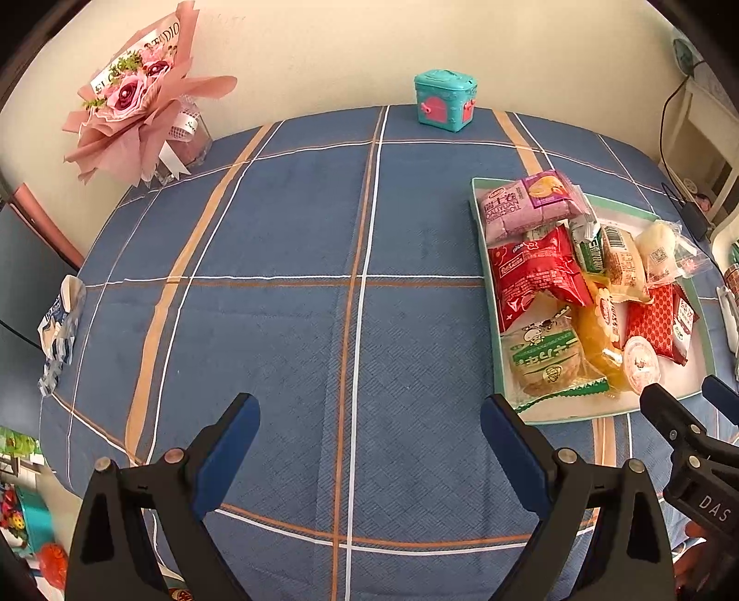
between point 510,317 and point 261,126 which is further from camera
point 261,126

between point 298,349 and point 153,236 which is further from camera
point 153,236

between point 377,420 and point 301,326 which is further from camera
point 301,326

Tell me how far into the scene point 514,200 sits, measured from the camera. Answer in inches.
8.1 inches

Give the 3D distance separating point 377,420 and point 514,200. Answer in inches.
8.3 inches

If I drew a straight line from point 298,349 to point 510,317, how long would it be (inches)?
6.6 inches

